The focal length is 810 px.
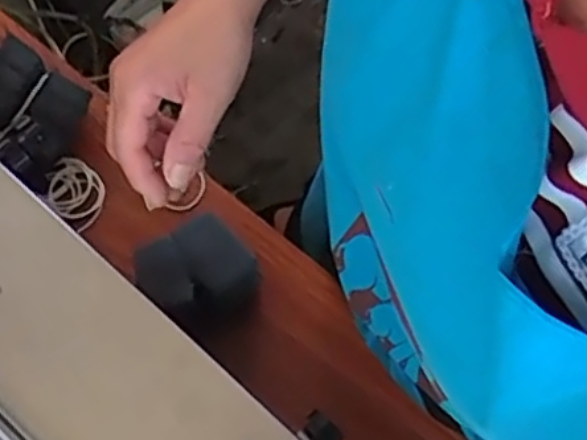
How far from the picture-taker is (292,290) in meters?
0.65

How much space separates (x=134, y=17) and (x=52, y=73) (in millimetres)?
849

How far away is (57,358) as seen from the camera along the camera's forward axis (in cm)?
49.6

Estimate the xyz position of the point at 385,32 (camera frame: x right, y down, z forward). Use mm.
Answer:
(35, -71, 307)

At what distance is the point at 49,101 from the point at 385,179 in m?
0.43

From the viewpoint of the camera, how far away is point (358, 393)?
0.64 metres

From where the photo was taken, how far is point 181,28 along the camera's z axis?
17.52 inches

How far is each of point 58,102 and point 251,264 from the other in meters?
0.23

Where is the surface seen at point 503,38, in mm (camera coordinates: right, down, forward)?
(64, -55, 250)

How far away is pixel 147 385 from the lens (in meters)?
0.52

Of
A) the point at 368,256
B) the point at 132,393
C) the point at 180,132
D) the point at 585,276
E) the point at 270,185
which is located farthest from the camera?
the point at 270,185

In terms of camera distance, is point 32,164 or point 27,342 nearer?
point 27,342

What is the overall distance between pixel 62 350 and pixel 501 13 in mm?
355

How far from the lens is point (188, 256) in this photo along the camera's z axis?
0.58 meters

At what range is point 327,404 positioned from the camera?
2.068 ft

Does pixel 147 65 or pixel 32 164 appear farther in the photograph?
pixel 32 164

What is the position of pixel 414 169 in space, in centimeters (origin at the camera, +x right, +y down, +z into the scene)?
(4.4, -1.8, 29.3)

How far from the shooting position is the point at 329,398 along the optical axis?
632mm

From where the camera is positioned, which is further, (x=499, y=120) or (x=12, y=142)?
(x=12, y=142)

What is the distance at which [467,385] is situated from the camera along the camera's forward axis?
28.2cm

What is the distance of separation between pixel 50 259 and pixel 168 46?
0.489 ft

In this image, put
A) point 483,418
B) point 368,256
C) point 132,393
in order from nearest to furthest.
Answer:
point 483,418 < point 368,256 < point 132,393

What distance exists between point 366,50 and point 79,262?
0.26 m
